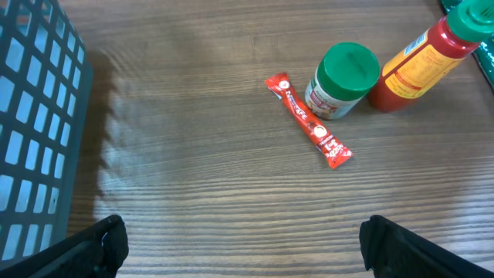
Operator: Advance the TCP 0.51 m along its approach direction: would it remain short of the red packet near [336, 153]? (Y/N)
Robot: N.
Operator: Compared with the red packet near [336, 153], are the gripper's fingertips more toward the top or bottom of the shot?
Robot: The gripper's fingertips are nearer the bottom of the shot than the red packet near [336, 153].
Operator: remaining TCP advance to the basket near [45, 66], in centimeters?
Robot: Close to 17.7 cm.
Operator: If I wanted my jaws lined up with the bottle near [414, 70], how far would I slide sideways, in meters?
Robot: 0.188 m to the right, approximately.
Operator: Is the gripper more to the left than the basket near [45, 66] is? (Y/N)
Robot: N.
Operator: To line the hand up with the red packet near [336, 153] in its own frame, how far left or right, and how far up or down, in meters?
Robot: Go 0.116 m to the right and 0.086 m down.
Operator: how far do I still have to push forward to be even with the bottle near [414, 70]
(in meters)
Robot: 0.215 m from the fingertips.
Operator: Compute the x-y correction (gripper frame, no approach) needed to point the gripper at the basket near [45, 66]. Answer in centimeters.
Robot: The alignment correction needed for the basket near [45, 66] in the gripper's own frame is 19.7 cm to the left and 3.0 cm up.
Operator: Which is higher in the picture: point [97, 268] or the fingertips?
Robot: The fingertips are higher in the picture.
